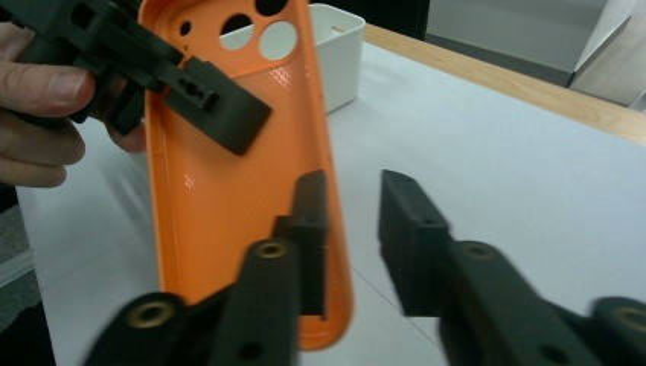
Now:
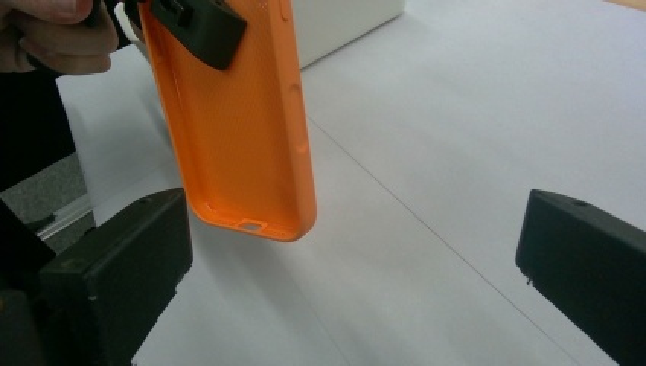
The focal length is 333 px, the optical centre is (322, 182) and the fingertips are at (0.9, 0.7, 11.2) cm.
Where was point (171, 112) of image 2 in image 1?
[161, 203]
